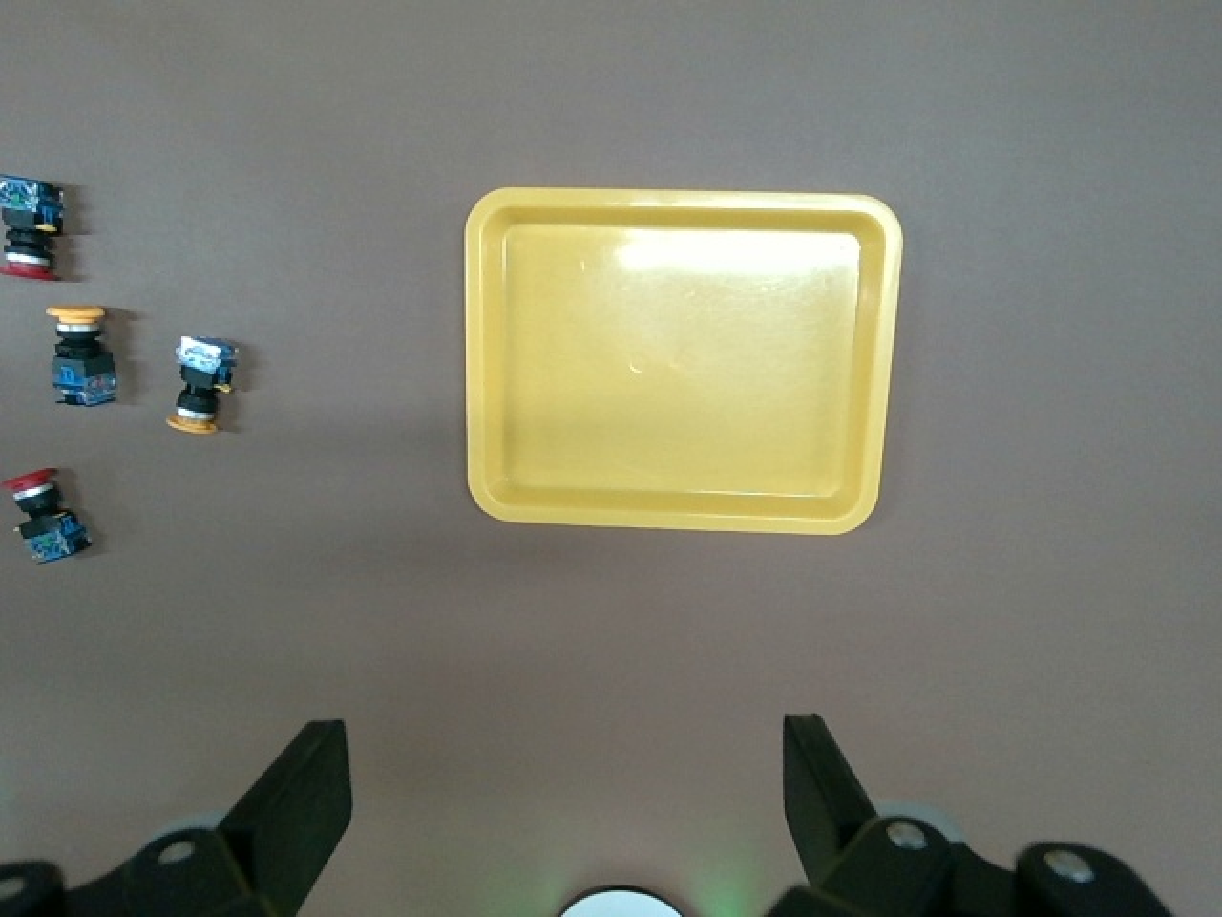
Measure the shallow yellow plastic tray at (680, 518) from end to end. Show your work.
Actual size ~ 33.1 cm
Opposite edges: (467, 355), (891, 366)
Apparent size = sqrt((891 - 467)**2 + (366 - 355)**2) = 424 px
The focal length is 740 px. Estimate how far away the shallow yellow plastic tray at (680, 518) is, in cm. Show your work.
Depth = focal length * actual size / apparent size = 740 * 33.1 / 424 = 57.8 cm
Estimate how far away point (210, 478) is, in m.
0.649
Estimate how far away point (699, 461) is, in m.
0.618
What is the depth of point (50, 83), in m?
0.589
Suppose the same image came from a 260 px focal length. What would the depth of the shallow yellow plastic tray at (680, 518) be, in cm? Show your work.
Depth = focal length * actual size / apparent size = 260 * 33.1 / 424 = 20.3 cm
